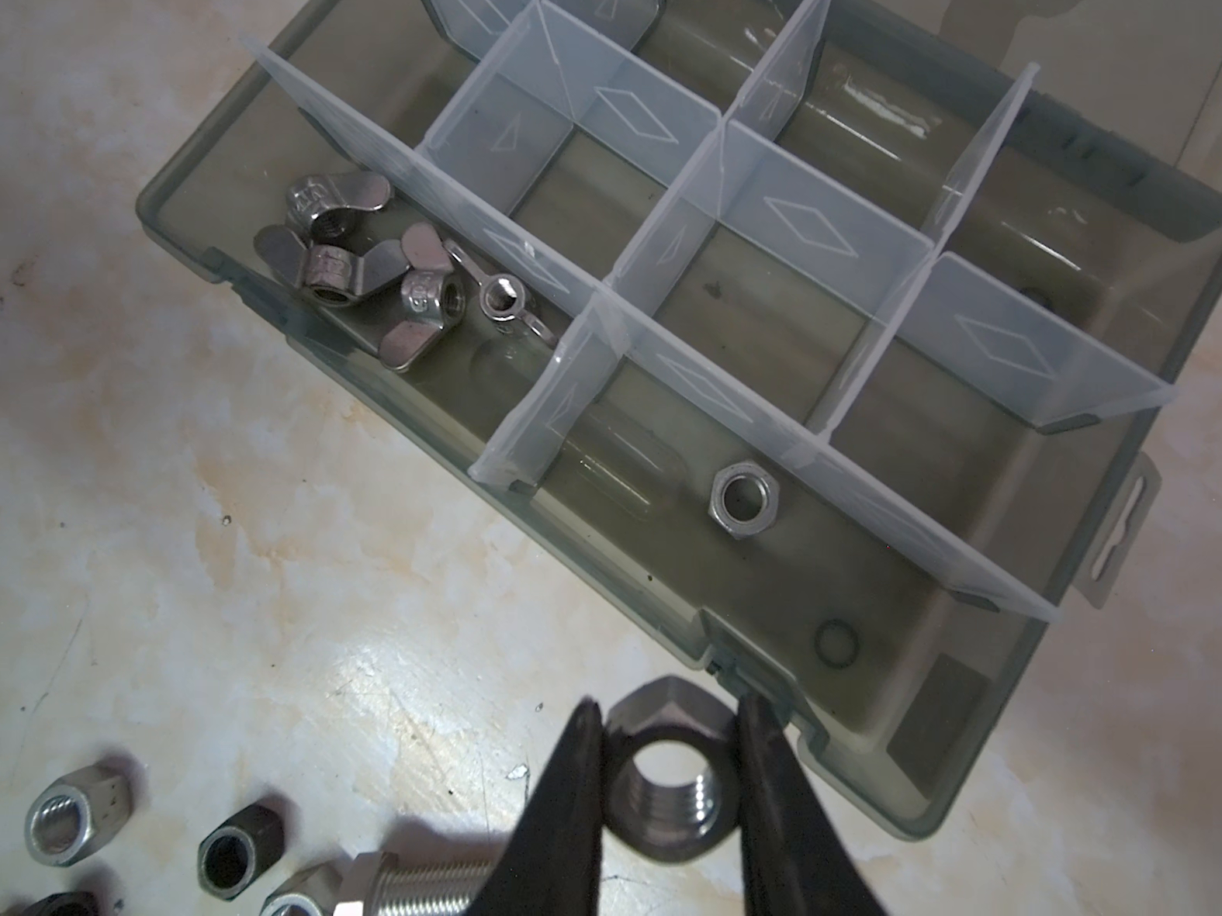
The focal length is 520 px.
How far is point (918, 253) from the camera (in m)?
0.152
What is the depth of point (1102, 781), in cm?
17.5
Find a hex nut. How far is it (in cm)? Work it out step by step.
Position in the image: (746, 491)
Edges: (718, 472), (770, 525)
Size in pixels = sqrt((770 - 718)**2 + (525 - 472)**2) = 74 px
True size ~ 2.5 cm
Distance from the camera = focal length * true size / size in pixels = 520 * 2.5 / 74 = 17.6 cm
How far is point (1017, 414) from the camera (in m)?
0.192
